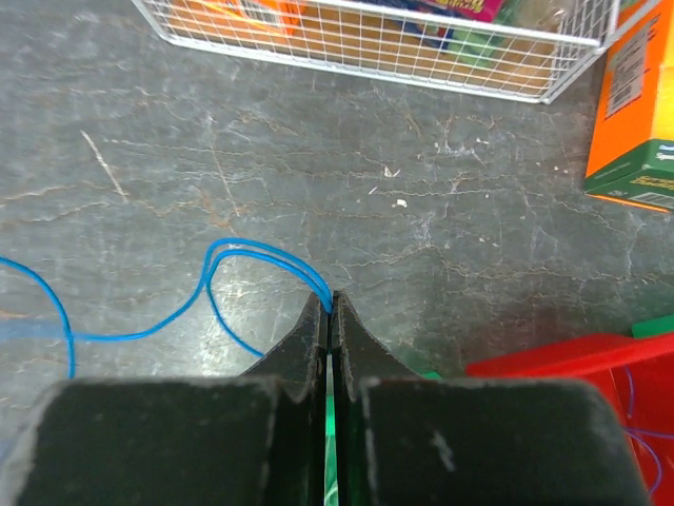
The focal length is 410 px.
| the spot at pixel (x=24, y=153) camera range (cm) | 32.2 |
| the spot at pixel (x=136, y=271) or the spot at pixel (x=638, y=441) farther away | spot at pixel (x=136, y=271) |
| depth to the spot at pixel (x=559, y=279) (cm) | 29.6 |
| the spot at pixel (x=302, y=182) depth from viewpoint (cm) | 31.0 |
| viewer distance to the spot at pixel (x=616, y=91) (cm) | 27.9 |
